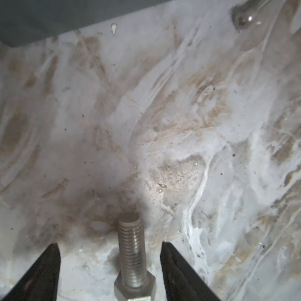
The grey-and-tan marbled tabletop at <213, 130> is at a depth of 11.2 centimetres.
From where the picture was taken, pixel <213, 290> is about 14.1 centimetres away.
With pixel <104, 257> set to zero depth, pixel <264, 255> sits at 3.8 centimetres.
The distance separating pixel <264, 255> and the grey-and-tan marbled tabletop at <213, 130> is roughly 10.2 centimetres.
The distance from the camera to pixel <25, 254> is 9.2 centimetres.
